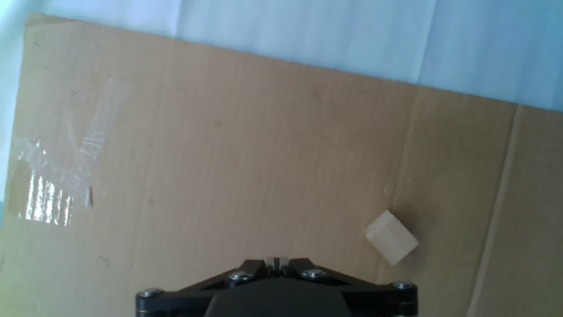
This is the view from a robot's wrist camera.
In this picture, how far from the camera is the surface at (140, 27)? Approx. 352 millimeters
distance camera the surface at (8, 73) Approx. 358 millimeters
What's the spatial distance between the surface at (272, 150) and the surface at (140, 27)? Approx. 158 millimeters
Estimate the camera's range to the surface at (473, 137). Approx. 344 millimeters
